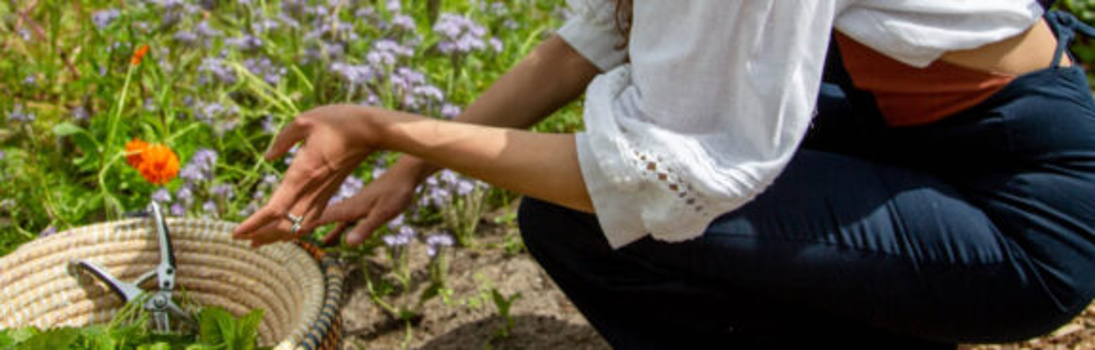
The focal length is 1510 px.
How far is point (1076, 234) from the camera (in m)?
1.24
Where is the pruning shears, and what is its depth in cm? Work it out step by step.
Location: (160, 274)
Edge pixels: (149, 206), (170, 330)
Size in the image = √((170 - 149)² + (330 - 206)²) = 126 px
Real size ≈ 12.5 cm
Distance from the camera = focal length · real size / size in the image = 1510 · 12.5 / 126 = 149.8 cm
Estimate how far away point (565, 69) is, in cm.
147.7
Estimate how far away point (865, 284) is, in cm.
125.4
